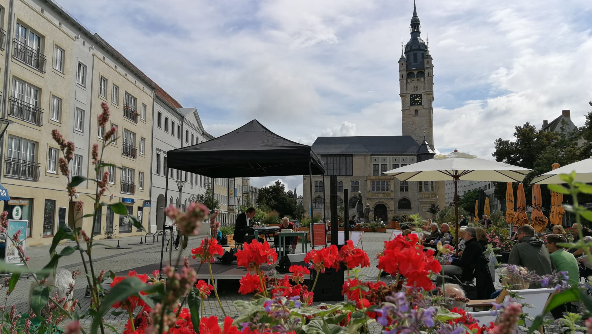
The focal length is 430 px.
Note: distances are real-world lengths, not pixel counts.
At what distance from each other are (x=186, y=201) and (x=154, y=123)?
906 centimetres

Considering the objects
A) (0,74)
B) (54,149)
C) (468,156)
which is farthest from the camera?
(54,149)

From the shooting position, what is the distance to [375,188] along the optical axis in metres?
71.1

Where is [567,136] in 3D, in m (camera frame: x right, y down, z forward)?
(26.76, -2.98, 42.38)

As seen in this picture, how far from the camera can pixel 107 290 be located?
262 centimetres

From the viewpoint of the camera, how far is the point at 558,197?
14039mm

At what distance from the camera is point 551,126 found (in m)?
67.2

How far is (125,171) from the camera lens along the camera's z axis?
1145 inches

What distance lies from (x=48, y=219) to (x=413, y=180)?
1829 cm

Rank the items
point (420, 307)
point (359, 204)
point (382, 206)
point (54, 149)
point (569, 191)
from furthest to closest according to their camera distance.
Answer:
1. point (382, 206)
2. point (359, 204)
3. point (54, 149)
4. point (420, 307)
5. point (569, 191)

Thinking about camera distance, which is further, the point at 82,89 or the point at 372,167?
the point at 372,167

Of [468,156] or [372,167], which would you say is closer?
[468,156]

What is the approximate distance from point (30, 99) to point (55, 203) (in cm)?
518

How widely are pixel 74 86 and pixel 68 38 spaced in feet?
8.30

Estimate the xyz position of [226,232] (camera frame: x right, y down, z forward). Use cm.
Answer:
(-354, 335, 2198)

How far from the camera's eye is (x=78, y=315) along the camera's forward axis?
1.74 m

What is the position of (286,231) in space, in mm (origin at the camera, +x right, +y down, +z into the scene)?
(-259, 1824, 12234)

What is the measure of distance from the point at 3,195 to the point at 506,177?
1371cm

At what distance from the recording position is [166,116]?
36.6 metres

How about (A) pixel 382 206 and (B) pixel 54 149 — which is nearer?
(B) pixel 54 149

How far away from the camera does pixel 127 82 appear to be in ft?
97.2

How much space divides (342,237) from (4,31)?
55.8 ft

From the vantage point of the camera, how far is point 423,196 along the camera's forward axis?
69.4 meters
